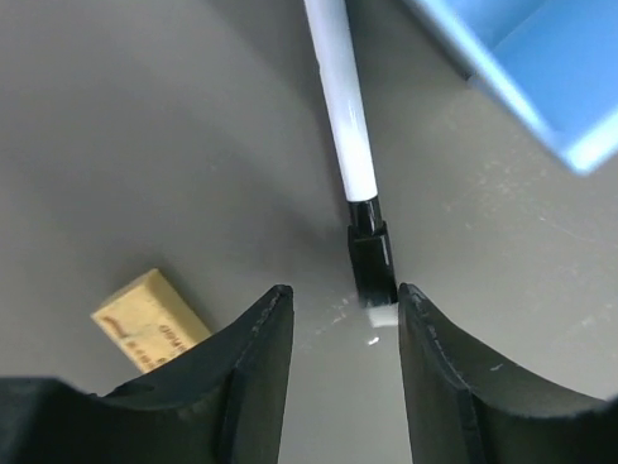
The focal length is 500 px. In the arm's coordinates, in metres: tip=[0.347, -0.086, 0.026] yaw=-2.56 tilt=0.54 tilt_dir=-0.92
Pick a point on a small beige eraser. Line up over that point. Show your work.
Small beige eraser: pixel (147, 319)
Going straight down, the gripper lands at: (344, 281)
Offset right in the picture ~ -0.060 m
Offset up in the picture ~ -0.007 m
Picture right, in the arm's axes = (cos(yaw), sin(yaw)) = (cos(-2.56), sin(-2.56)) = (-0.836, -0.549)
Picture up, in the arm's axes = (-sin(yaw), cos(yaw)) = (0.549, -0.836)
Move = offset right * picture right + offset up * picture up = -0.060 * (-0.836, -0.549) + (-0.007) * (0.549, -0.836) = (0.046, 0.039) m
New position = tip + move = (0.347, -0.086) + (0.046, 0.039) = (0.393, -0.047) m
Length of the move = sqrt(0.046**2 + 0.039**2) = 0.060 m
Lined up before moving (within 0.02 m)? 0.060 >= 0.02, so no
